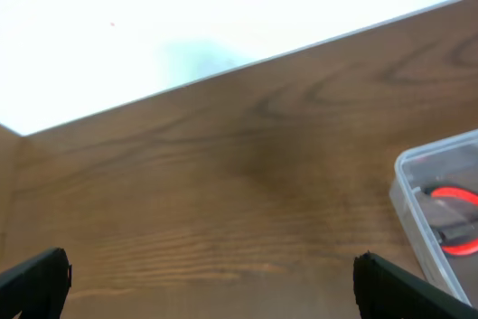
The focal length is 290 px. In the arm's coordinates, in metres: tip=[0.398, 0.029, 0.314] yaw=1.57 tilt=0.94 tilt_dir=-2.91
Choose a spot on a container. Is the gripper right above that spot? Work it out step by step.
Container: pixel (452, 163)
Going straight down, the gripper lands at: (288, 294)
Gap right in the image ≈ 0.213 m
Gap up in the image ≈ 0.145 m
Image right, in the arm's axes = (cos(yaw), sin(yaw)) = (cos(1.57), sin(1.57)) = (0.001, 1.000)
Image up, in the arm's axes = (-sin(yaw), cos(yaw)) = (-1.000, 0.001)
Move = gap right × image right + gap up × image up = 0.213 × (0.001, 1.000) + 0.145 × (-1.000, 0.001) = (-0.145, 0.213) m
New position = tip + move = (0.398, 0.029) + (-0.145, 0.213) = (0.253, 0.242) m
Distance to move = √((-0.145)² + 0.213²) = 0.258 m
Lined up (within 0.02 m)? 0.258 ≥ 0.02, so no
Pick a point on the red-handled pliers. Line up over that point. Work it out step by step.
Red-handled pliers: pixel (446, 233)
Going straight down, the gripper lands at: (288, 294)
Gap right in the image ≈ 0.190 m
Gap up in the image ≈ 0.065 m
Image right, in the arm's axes = (cos(yaw), sin(yaw)) = (cos(1.57), sin(1.57)) = (0.001, 1.000)
Image up, in the arm's axes = (-sin(yaw), cos(yaw)) = (-1.000, 0.001)
Move = gap right × image right + gap up × image up = 0.190 × (0.001, 1.000) + 0.065 × (-1.000, 0.001) = (-0.065, 0.190) m
New position = tip + move = (0.398, 0.029) + (-0.065, 0.190) = (0.333, 0.219) m
Distance to move = √((-0.065)² + 0.190²) = 0.201 m
Lined up before moving (within 0.02 m)? 0.201 ≥ 0.02, so no
